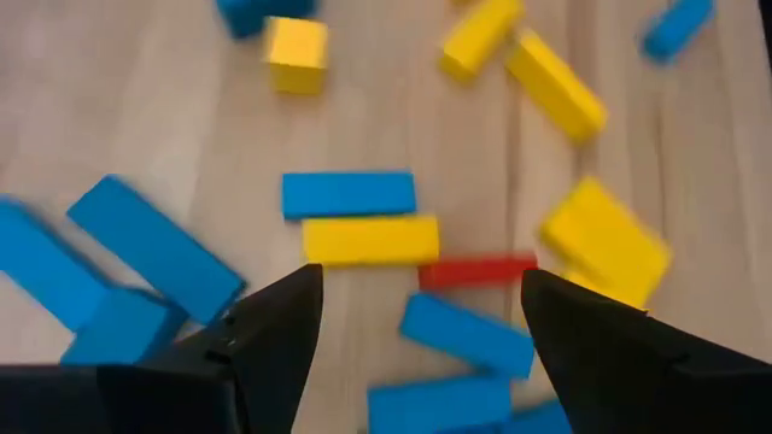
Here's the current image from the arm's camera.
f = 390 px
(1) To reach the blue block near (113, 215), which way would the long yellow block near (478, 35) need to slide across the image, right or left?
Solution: left
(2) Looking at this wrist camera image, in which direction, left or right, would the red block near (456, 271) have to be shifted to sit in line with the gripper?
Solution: left
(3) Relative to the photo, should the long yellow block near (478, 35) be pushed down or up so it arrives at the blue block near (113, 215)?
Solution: down
